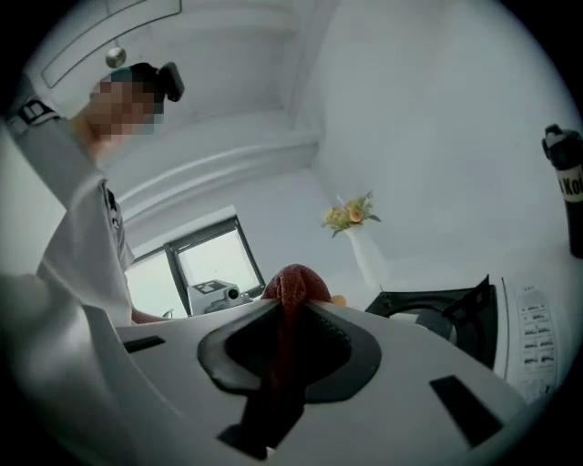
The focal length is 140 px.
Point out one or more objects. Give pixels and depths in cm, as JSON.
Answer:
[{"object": "cloth", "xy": [291, 287], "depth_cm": 10.4}]

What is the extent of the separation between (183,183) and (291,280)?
53.09 inches

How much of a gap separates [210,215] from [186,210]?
25.8 centimetres

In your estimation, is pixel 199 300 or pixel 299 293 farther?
pixel 199 300

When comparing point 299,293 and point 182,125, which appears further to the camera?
point 182,125

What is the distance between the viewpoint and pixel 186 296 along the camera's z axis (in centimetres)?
128.1

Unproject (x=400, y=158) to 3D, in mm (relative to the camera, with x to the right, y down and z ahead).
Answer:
(719, -476, 690)

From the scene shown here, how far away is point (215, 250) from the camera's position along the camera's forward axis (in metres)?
1.499

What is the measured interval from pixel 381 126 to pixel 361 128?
0.176 meters

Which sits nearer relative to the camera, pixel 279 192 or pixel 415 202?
pixel 415 202

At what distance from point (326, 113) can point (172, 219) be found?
1.805 meters

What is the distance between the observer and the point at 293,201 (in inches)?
57.58

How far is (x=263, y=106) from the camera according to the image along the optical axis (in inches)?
63.98

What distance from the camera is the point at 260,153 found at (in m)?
1.172

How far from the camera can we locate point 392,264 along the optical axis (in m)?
0.526

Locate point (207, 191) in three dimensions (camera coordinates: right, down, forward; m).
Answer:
(-0.838, -0.406, 1.239)

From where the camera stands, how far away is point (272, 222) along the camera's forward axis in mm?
1363

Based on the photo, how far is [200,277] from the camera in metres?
1.394
